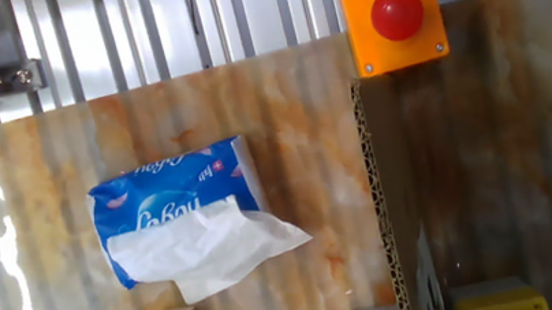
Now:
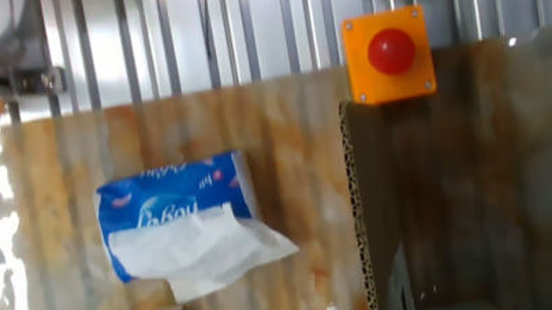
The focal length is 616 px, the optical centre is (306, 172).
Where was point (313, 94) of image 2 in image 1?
[313, 67]
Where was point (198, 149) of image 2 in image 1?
[195, 138]
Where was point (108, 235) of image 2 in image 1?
[106, 240]
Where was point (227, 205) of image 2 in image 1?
[231, 198]
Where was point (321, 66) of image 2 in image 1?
[320, 35]
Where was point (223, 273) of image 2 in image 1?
[233, 270]
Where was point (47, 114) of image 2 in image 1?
[28, 112]
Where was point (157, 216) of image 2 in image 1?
[157, 216]
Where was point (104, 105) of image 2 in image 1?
[88, 98]
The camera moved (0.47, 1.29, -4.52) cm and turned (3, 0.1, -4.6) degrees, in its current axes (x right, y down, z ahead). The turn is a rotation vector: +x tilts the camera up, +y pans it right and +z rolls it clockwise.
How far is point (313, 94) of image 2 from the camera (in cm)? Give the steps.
Same point in image 1: (313, 67)
Lens distortion: small
Corrected for the turn = (313, 67) rotated by (-3, -0.1, 4.6) degrees = (319, 101)
Shift in y = 101 − 94 = 7 px, too small to triangulate
Depth ≈ 60.5 cm
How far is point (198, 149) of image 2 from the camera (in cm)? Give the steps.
Same point in image 1: (195, 138)
Lens distortion: small
Corrected for the turn = (195, 138) rotated by (-3, -0.1, 4.6) degrees = (196, 161)
Shift in y = 161 − 149 = 12 px
Pixels from centre = 161 − 172 = -11 px
Depth = (focal length × move down − pixels from centre × move ahead) / shift = (616 × 1.29 − (-11) × (-4.52)) / 12 = (794.64 − 49.72) / 12 = 744.92 / 12 = 62.1 cm
